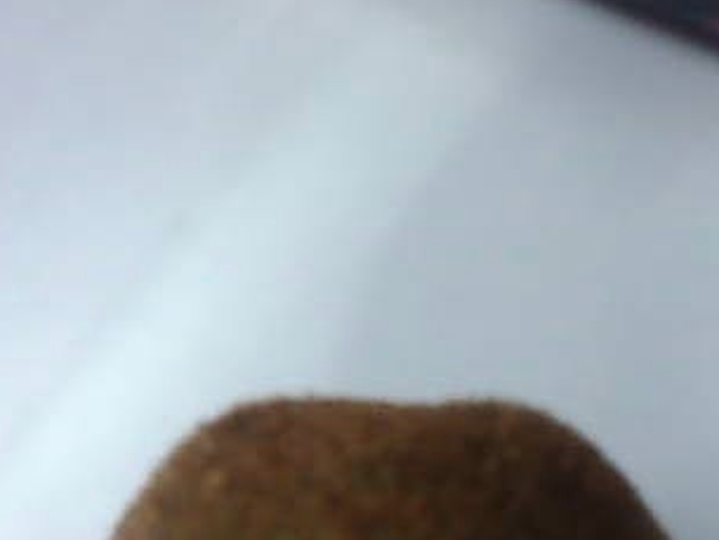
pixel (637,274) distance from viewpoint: 178 millimetres
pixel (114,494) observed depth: 197 millimetres
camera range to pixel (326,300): 193 millimetres
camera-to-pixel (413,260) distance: 190 millimetres
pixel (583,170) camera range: 184 millimetres
